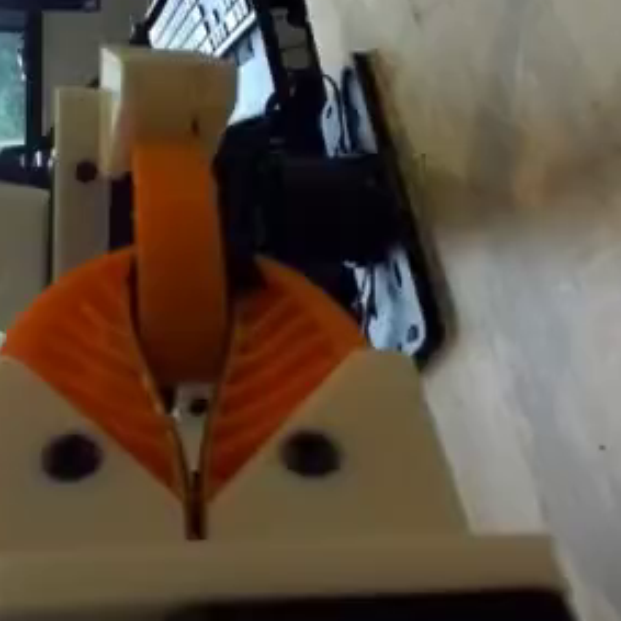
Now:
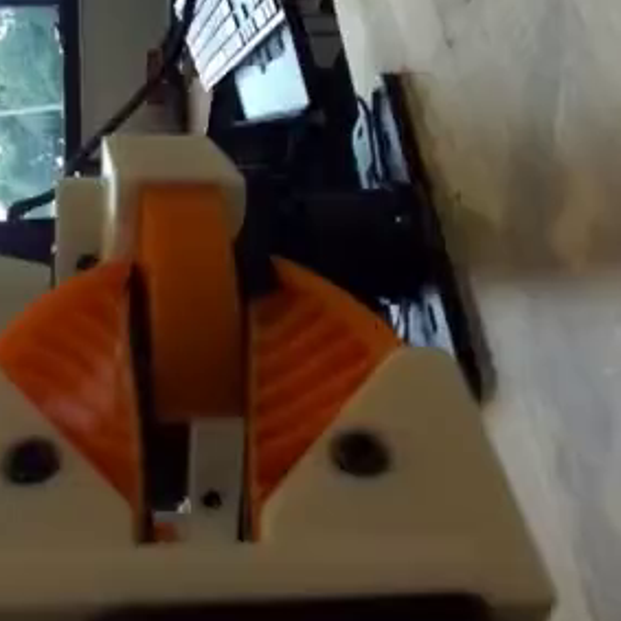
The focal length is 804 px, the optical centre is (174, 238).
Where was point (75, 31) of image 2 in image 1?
[39, 58]
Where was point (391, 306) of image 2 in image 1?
[357, 269]
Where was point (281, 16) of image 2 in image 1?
[253, 18]
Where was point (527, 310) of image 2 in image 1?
[490, 255]
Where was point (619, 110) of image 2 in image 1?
[577, 53]
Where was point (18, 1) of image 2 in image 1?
out of view
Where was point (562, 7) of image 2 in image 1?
out of view
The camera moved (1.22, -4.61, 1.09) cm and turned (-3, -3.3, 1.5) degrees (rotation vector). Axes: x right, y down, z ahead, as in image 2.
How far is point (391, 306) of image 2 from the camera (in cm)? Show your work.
In image 1: (357, 269)
Lens distortion: small
With the camera's turn undone = (357, 269) rotated by (3, 3.3, -1.5) degrees = (407, 222)
Disparity in y = 222 - 306 = -84 px
Pixels from centre = 222 - 238 = -16 px
Depth = (focal length * move down - pixels from centre * move ahead) / disparity = (804 * (-4.61) - (-16) * 1.09) / (-84) = (-3706.44 - (-17.44)) / (-84) = -3689 / (-84) = 43.9 cm
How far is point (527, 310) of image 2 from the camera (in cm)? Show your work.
In image 1: (490, 255)
Lens distortion: small
With the camera's turn undone = (490, 255) rotated by (3, 3.3, -1.5) degrees = (545, 204)
Disparity in y = 204 - 310 = -106 px
Pixels from centre = 204 - 238 = -34 px
Depth = (focal length * move down - pixels from centre * move ahead) / disparity = (804 * (-4.61) - (-34) * 1.09) / (-106) = (-3706.44 - (-37.06)) / (-106) = -3669.38 / (-106) = 34.6 cm
